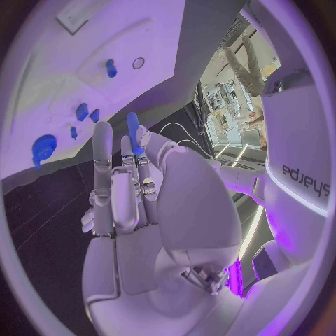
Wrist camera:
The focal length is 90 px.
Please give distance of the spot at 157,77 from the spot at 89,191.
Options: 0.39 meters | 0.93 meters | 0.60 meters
0.93 meters
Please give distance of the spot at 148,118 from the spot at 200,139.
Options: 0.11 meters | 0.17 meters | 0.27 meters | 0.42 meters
0.42 meters
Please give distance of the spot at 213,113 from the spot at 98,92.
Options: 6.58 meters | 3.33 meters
3.33 meters
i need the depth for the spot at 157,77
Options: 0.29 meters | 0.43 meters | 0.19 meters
0.19 meters
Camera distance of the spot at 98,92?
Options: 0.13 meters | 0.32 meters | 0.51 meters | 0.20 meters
0.13 meters
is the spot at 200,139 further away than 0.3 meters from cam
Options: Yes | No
Yes
